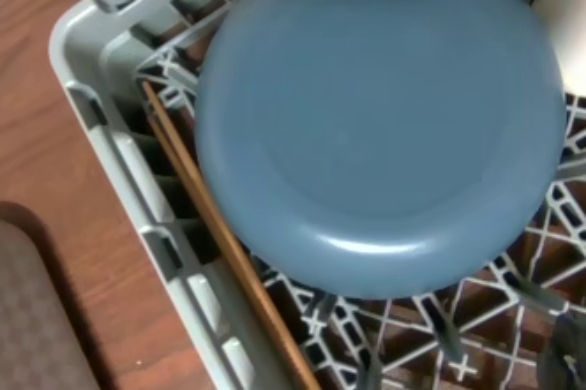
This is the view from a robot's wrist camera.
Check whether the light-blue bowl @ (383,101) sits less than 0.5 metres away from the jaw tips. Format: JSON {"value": true}
